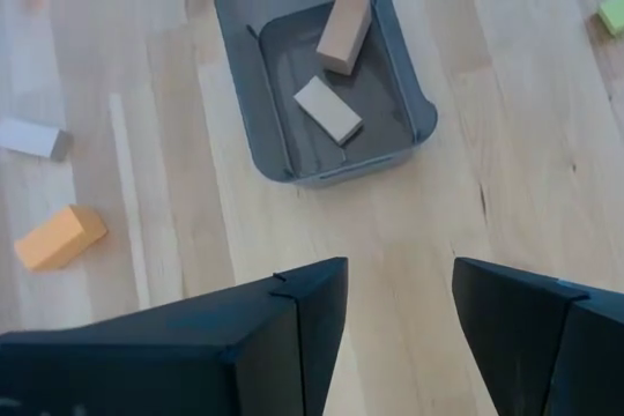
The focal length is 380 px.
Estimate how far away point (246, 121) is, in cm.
28.2
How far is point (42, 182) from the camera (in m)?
0.371
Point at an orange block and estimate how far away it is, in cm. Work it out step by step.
Location: (53, 244)
Opposite edges: (48, 222), (73, 257)
Apparent span = √((73 - 48)² + (257 - 222)²) = 43 px
Actual span ≈ 3.8 cm
Distance = focal length · actual span / apparent span = 380 · 3.8 / 43 = 33.6 cm
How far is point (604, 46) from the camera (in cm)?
35.4
